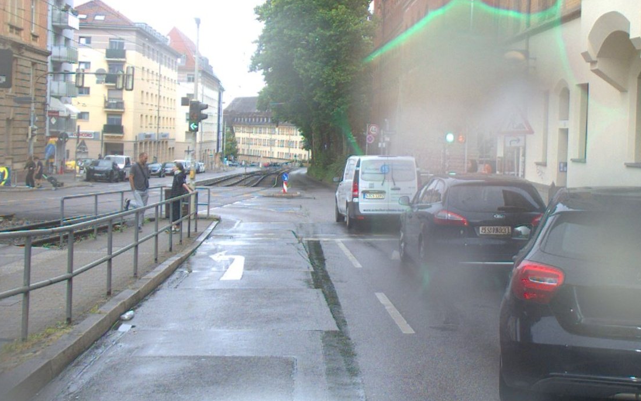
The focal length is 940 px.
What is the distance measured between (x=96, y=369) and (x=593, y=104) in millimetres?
16099

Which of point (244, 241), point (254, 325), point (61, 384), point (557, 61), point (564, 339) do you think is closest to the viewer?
point (564, 339)

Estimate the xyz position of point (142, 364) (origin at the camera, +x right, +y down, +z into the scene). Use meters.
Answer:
(-1.37, 1.21, 7.41)

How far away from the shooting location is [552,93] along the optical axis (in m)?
24.6

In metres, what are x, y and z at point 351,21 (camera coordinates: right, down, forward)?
(2.60, -14.12, 77.73)

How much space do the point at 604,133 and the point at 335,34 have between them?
2224 inches

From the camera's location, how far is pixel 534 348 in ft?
18.4

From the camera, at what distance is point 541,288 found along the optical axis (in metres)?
5.65

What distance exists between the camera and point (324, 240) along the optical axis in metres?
20.4

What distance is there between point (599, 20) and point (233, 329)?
1175 centimetres

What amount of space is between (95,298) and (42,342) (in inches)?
112

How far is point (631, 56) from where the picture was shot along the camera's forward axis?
18760 mm

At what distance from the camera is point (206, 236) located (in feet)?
70.3

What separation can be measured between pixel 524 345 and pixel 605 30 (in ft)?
45.7

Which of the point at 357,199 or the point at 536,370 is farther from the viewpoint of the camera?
the point at 357,199

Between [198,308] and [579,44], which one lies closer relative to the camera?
[198,308]

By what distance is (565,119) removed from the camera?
24.4 metres

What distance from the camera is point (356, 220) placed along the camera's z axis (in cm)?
2346

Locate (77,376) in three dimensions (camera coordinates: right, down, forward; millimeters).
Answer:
(-1806, 1248, 7198)

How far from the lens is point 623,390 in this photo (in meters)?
5.45

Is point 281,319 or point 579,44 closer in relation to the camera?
point 281,319

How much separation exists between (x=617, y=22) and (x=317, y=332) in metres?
10.8

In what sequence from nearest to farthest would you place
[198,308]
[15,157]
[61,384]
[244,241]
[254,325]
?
[61,384], [254,325], [198,308], [244,241], [15,157]
